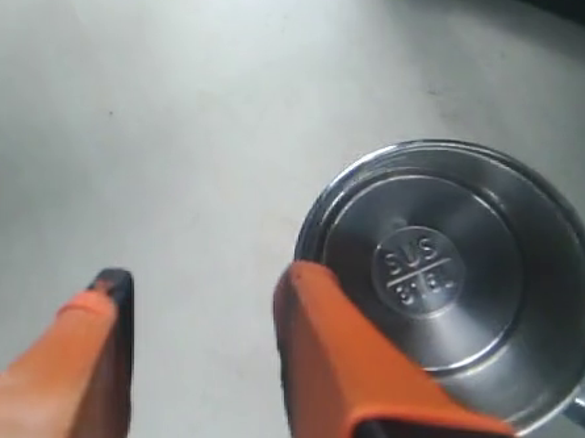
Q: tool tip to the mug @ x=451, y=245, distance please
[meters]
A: 0.16 metres from the fingertips.
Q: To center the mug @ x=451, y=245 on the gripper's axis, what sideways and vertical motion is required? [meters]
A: It's 0.09 metres to the right and 0.05 metres down in the gripper's frame.
